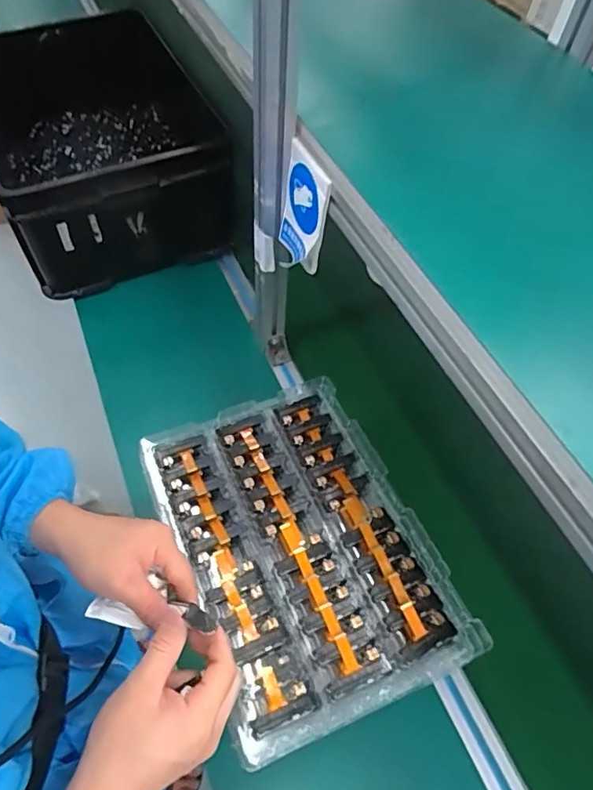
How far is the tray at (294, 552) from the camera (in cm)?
62.9
